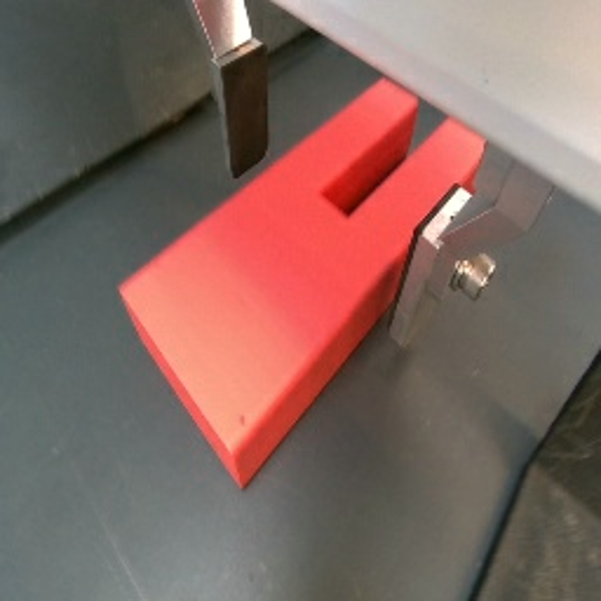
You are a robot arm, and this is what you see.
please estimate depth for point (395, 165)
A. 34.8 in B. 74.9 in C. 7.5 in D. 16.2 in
C. 7.5 in
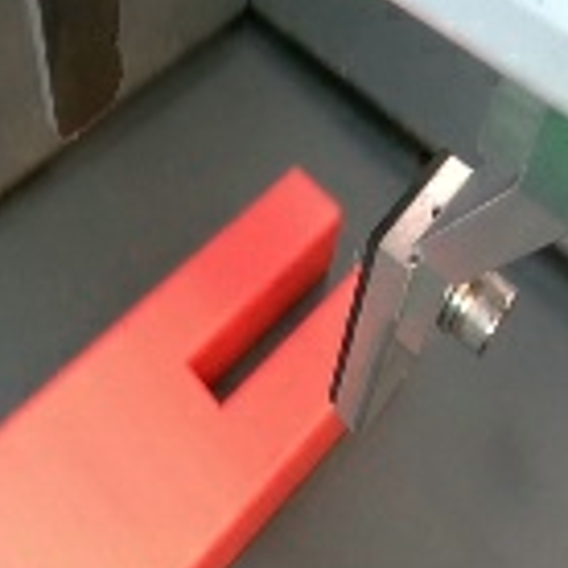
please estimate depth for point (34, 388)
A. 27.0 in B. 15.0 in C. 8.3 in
C. 8.3 in
